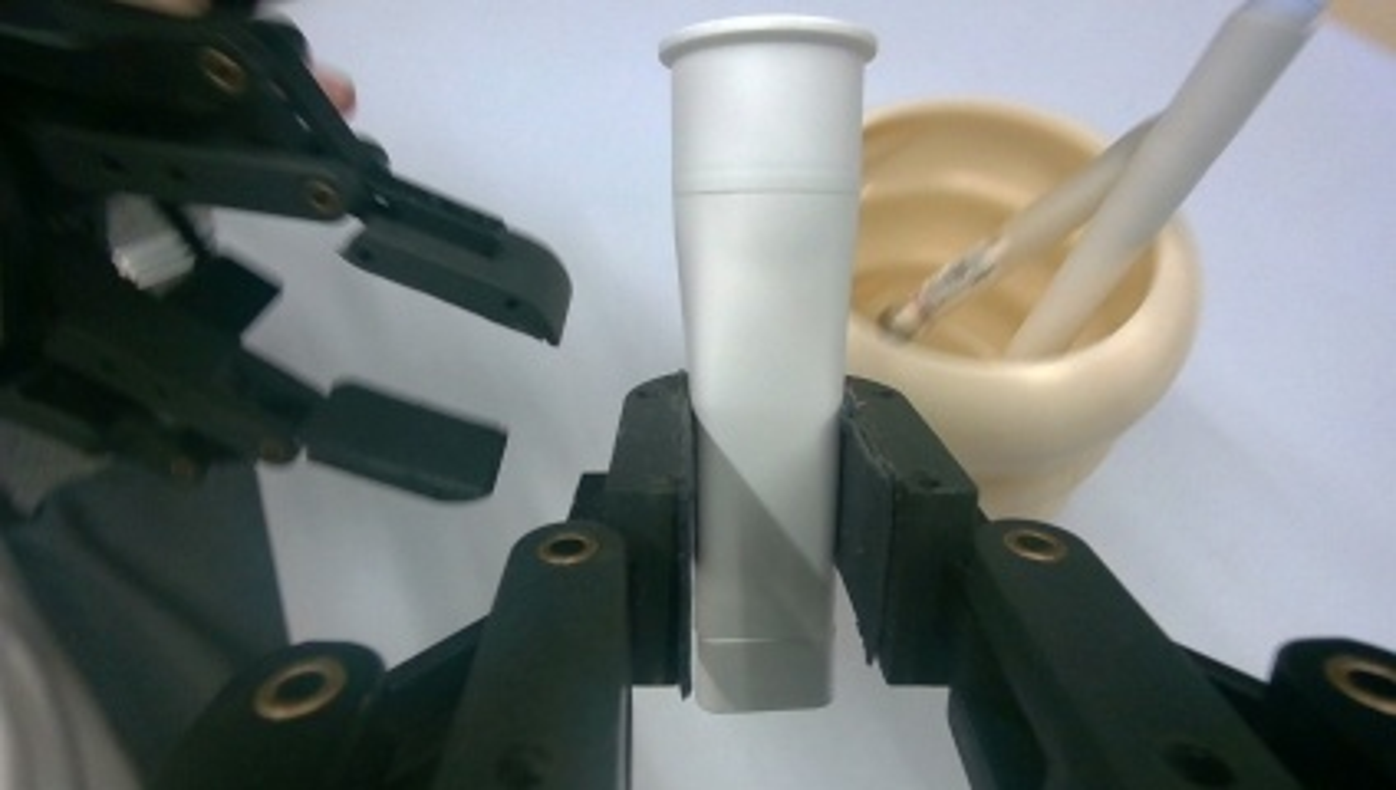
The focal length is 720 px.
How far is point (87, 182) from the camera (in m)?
0.12
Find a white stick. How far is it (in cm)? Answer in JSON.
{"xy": [1259, 41], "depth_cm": 11.7}
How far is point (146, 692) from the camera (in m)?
0.25
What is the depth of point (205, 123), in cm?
12.0
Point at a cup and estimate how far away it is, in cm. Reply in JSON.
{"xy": [1028, 419], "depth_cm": 13.5}
